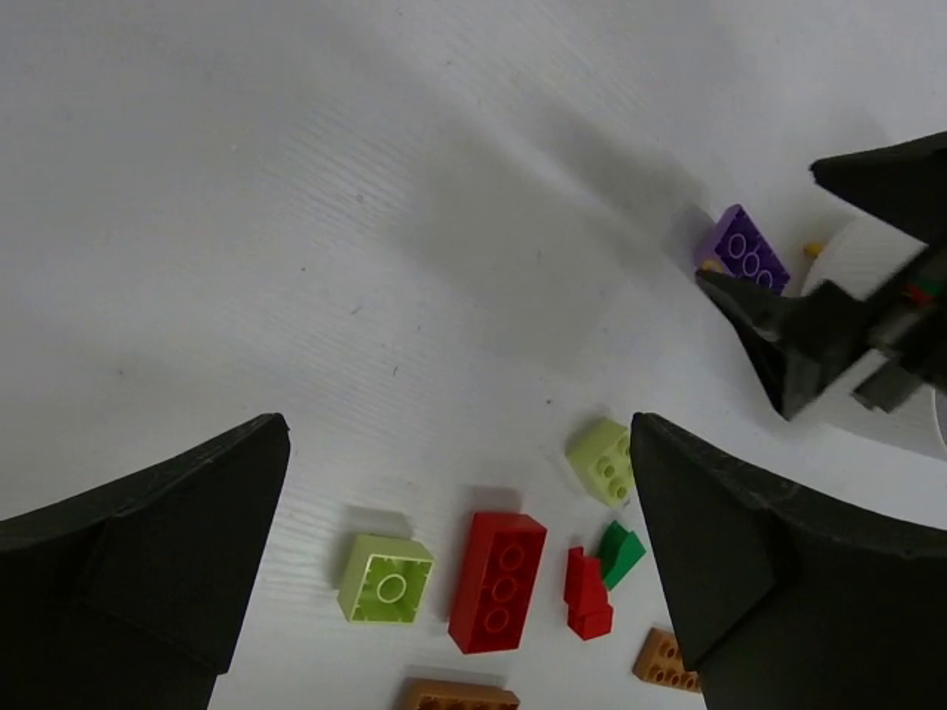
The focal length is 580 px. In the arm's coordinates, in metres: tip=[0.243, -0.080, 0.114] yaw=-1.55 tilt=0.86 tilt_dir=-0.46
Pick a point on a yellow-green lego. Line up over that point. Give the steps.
Yellow-green lego: pixel (386, 577)
Going straight down, the gripper lands at: (344, 367)
Offset right in the picture: about 0.009 m
Offset up in the picture: about -0.089 m
Picture right, in the arm's axes = (cos(yaw), sin(yaw)) = (cos(-1.55), sin(-1.55)) = (0.021, -1.000)
Picture up, in the arm's axes = (-sin(yaw), cos(yaw)) = (1.000, 0.021)
Move = offset right * picture right + offset up * picture up = 0.009 * (0.021, -1.000) + (-0.089) * (1.000, 0.021) = (-0.089, -0.011) m
Goal = tip + move = (0.243, -0.080) + (-0.089, -0.011) = (0.154, -0.091) m
Distance to move = sqrt((-0.089)^2 + (-0.011)^2) = 0.090 m
Lined up before moving (within 0.02 m)? 0.090 >= 0.02, so no
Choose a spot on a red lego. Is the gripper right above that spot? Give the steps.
Red lego: pixel (505, 543)
Going straight down, the gripper lands at: (344, 367)
Offset right in the picture: about 0.068 m
Offset up in the picture: about -0.088 m
Picture right, in the arm's axes = (cos(yaw), sin(yaw)) = (cos(-1.55), sin(-1.55)) = (0.021, -1.000)
Picture up, in the arm's axes = (-sin(yaw), cos(yaw)) = (1.000, 0.021)
Move = offset right * picture right + offset up * picture up = 0.068 * (0.021, -1.000) + (-0.088) * (1.000, 0.021) = (-0.087, -0.070) m
Goal = tip + move = (0.243, -0.080) + (-0.087, -0.070) = (0.156, -0.150) m
Distance to move = sqrt((-0.087)^2 + (-0.070)^2) = 0.112 m
Lined up (within 0.02 m)? 0.112 >= 0.02, so no
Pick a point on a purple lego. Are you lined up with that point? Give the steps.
Purple lego: pixel (734, 250)
Going straight down, the gripper lands at: (344, 367)
Offset right in the picture: about 0.211 m
Offset up in the picture: about 0.050 m
Picture right, in the arm's axes = (cos(yaw), sin(yaw)) = (cos(-1.55), sin(-1.55)) = (0.021, -1.000)
Picture up, in the arm's axes = (-sin(yaw), cos(yaw)) = (1.000, 0.021)
Move = offset right * picture right + offset up * picture up = 0.211 * (0.021, -1.000) + 0.050 * (1.000, 0.021) = (0.054, -0.210) m
Goal = tip + move = (0.243, -0.080) + (0.054, -0.210) = (0.297, -0.290) m
Distance to move = sqrt(0.054^2 + (-0.210)^2) = 0.217 m
Lined up (within 0.02 m)? 0.217 >= 0.02, so no
